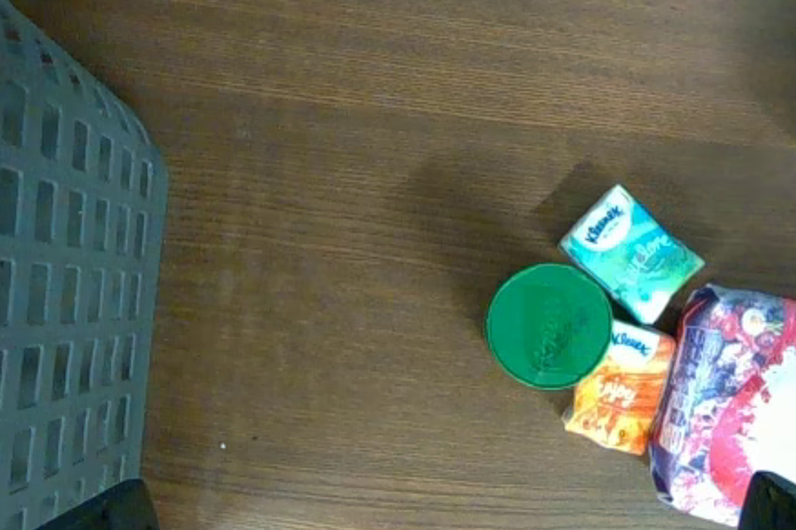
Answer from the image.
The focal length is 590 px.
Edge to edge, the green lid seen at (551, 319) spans 6 cm.
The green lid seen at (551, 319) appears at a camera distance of 31 cm.
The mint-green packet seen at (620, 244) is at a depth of 36 cm.
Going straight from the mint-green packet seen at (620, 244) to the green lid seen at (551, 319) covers 8 cm.
